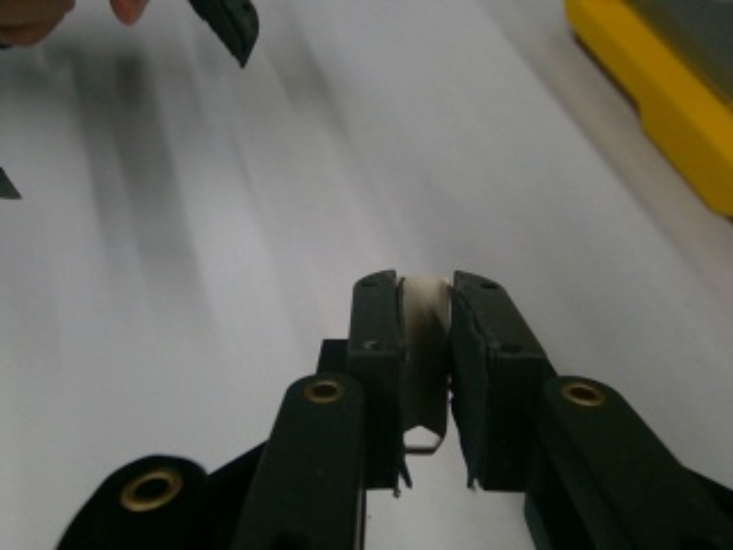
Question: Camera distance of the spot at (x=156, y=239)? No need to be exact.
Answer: Around 22 cm.

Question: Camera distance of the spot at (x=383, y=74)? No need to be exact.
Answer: Around 25 cm.

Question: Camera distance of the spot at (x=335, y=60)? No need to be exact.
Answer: Around 26 cm.

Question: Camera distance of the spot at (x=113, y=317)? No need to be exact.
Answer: Around 20 cm.

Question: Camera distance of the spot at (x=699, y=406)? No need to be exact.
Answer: Around 17 cm.

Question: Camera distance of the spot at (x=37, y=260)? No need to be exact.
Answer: Around 22 cm.

